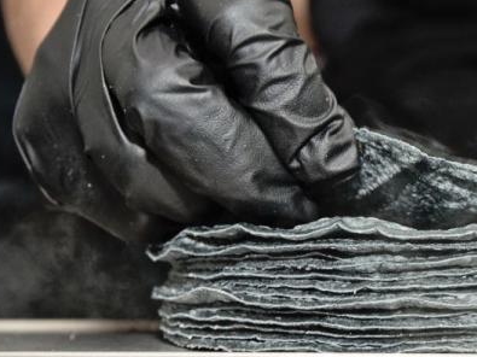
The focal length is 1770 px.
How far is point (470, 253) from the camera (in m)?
0.456
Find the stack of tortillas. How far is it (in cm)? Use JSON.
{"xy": [455, 274], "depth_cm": 45.6}
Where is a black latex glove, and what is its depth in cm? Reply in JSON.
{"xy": [179, 98], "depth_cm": 47.2}
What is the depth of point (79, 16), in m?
0.505
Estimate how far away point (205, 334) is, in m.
0.477
